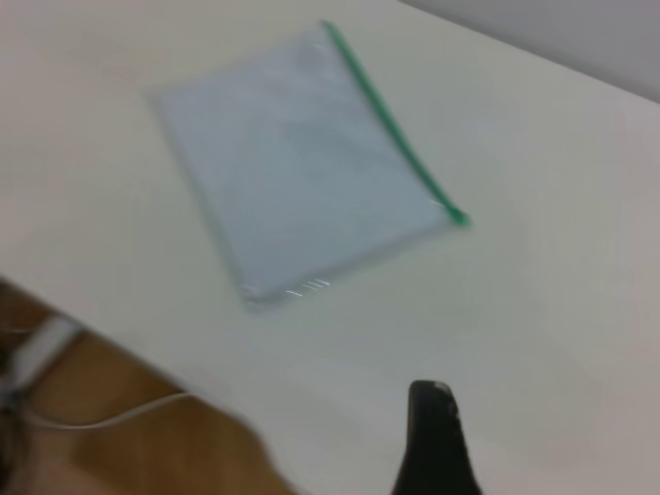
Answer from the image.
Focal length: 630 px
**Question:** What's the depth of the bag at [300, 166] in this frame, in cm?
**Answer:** Roughly 67.3 cm.

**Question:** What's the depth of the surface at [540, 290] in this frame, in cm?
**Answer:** Roughly 60.0 cm.

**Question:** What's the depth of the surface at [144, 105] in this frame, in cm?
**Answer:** Roughly 71.2 cm.

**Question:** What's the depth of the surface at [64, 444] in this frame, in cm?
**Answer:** Roughly 129.9 cm.

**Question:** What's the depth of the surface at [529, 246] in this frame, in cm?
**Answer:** Roughly 62.7 cm.

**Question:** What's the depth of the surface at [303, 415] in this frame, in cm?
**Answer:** Roughly 52.5 cm.

